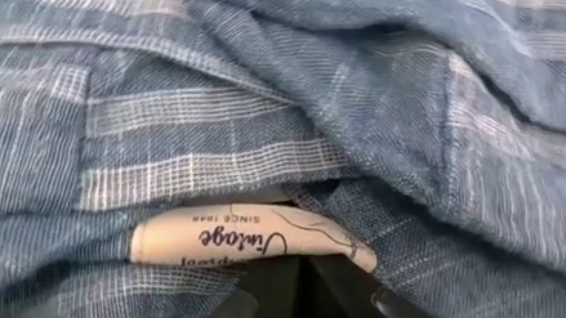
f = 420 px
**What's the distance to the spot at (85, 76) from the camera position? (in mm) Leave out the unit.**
101

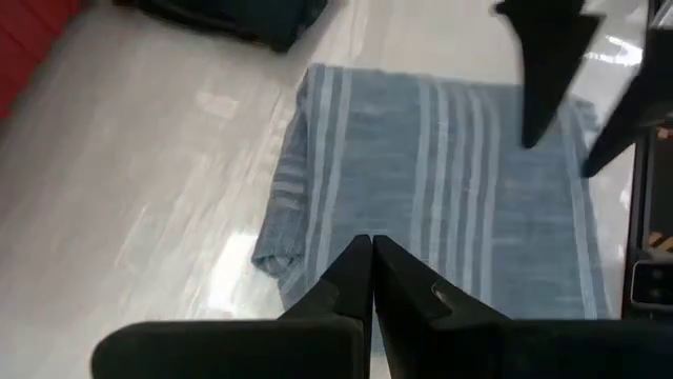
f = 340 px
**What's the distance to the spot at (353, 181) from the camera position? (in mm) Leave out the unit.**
316

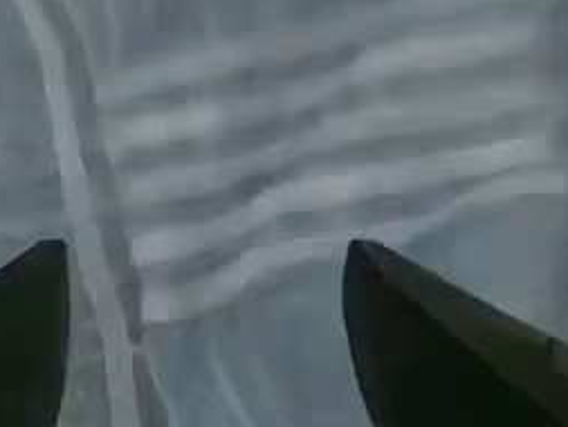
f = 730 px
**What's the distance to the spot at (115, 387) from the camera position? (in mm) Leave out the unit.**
208

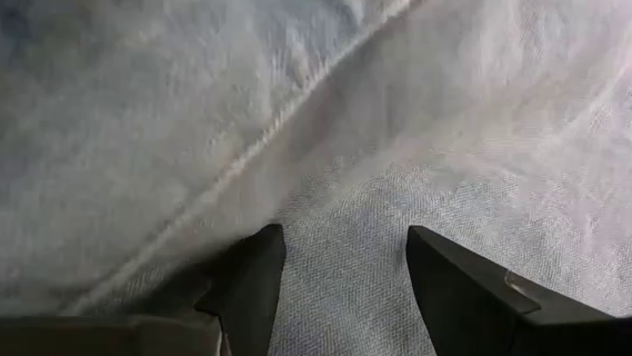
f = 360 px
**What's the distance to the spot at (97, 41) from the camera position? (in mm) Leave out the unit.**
99

